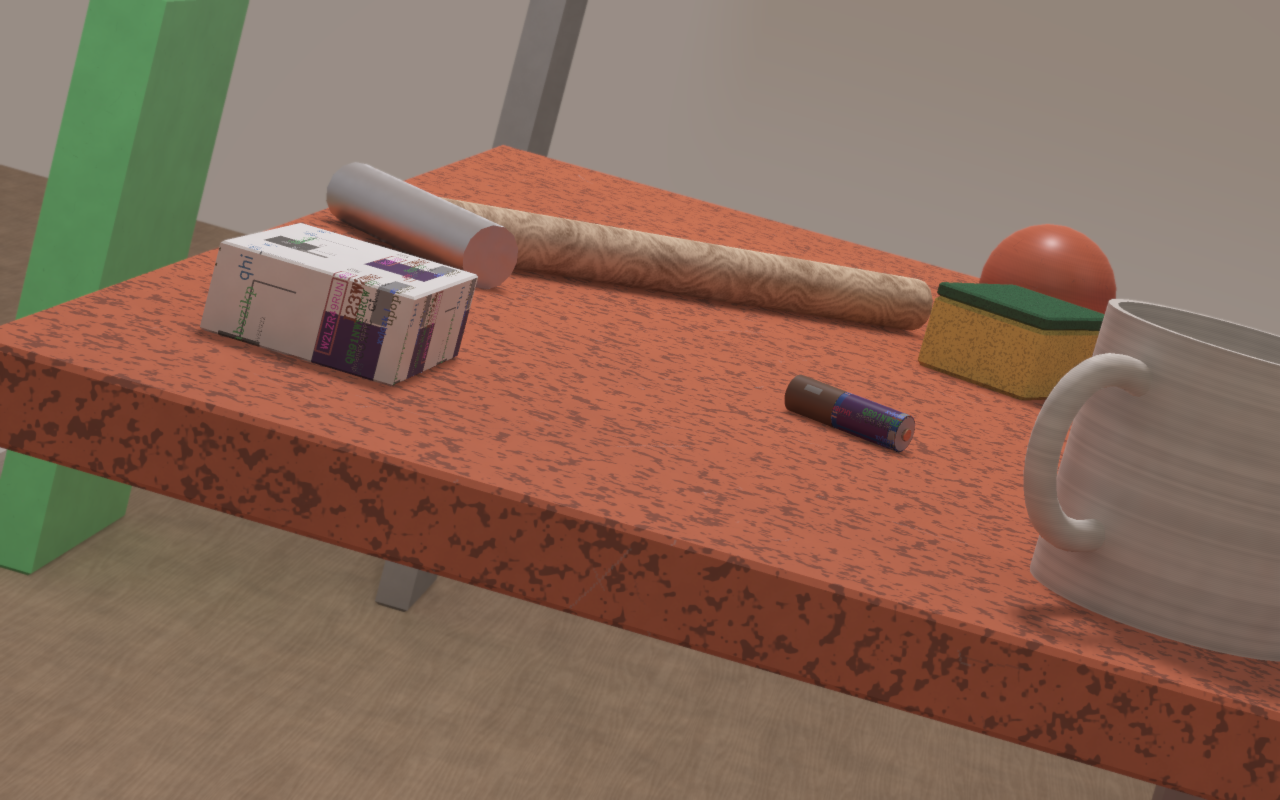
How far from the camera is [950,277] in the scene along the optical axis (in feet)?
5.687

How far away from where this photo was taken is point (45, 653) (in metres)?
2.908

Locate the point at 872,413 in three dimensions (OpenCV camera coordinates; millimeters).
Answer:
(85, 5, 1101)

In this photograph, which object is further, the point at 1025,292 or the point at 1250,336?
the point at 1025,292

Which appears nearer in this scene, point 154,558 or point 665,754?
point 665,754

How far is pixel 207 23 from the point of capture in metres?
3.223

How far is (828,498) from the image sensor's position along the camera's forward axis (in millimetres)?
979

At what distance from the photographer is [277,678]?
9.935 feet

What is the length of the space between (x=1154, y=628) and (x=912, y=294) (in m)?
0.536

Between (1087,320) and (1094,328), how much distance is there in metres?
0.012

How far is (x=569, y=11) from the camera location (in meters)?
3.327

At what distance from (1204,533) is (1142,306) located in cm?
9.5

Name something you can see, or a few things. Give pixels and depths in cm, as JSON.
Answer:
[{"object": "battery", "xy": [849, 413], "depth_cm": 110.5}, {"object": "sponge", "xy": [1007, 338], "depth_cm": 131.8}]

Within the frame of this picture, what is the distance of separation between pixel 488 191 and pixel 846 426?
1.583ft

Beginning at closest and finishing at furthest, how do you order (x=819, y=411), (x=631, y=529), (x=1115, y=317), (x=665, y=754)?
(x=631, y=529) → (x=1115, y=317) → (x=819, y=411) → (x=665, y=754)

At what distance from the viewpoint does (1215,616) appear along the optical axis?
0.902 m

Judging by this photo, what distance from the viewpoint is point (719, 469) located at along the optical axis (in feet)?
3.208

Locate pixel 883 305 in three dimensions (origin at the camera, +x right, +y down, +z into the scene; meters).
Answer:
(0.115, -0.045, 1.415)
